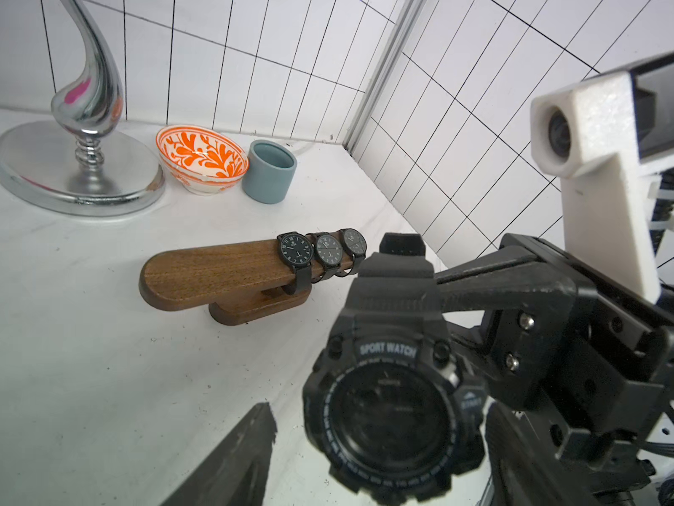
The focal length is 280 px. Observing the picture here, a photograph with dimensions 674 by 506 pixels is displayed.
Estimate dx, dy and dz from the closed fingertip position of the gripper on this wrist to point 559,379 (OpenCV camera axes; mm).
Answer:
(83, 0, 16)

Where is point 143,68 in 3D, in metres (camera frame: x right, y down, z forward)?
(-0.298, -0.270, 0.489)

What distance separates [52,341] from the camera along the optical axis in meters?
0.273

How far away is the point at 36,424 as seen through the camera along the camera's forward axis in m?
0.238

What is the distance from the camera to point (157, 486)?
0.783 ft

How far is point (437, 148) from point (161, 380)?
0.672 m

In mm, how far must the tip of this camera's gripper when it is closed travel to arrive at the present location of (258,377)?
255

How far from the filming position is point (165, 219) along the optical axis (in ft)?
1.311

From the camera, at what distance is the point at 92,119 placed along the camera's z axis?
0.347 meters

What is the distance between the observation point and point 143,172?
405 millimetres

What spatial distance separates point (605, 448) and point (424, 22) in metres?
0.806

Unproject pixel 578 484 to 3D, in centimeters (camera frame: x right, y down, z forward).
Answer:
(5.4, 4.9, 5.7)

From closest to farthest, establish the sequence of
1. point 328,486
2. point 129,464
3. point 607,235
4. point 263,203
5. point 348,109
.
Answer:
point 607,235
point 129,464
point 328,486
point 263,203
point 348,109

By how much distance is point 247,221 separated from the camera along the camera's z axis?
460 millimetres

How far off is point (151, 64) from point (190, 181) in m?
0.223

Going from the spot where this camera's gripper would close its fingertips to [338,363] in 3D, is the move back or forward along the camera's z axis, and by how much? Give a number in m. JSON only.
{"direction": "back", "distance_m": 0.018}

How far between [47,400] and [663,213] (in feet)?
1.330

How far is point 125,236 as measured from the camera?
14.22 inches

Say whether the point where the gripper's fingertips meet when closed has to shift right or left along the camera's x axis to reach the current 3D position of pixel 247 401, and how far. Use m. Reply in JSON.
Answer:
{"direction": "left", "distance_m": 0.100}

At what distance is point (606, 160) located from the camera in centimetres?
9.3

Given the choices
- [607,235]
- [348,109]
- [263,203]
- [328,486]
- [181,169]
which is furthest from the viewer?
[348,109]

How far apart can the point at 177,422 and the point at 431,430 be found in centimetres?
27.1

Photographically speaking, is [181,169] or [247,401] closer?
[247,401]

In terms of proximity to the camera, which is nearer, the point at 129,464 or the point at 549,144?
the point at 549,144

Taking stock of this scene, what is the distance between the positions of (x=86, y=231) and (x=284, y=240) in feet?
0.694

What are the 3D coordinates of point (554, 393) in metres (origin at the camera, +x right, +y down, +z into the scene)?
(0.093, 0.056, 0.110)

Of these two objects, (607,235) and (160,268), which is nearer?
(607,235)
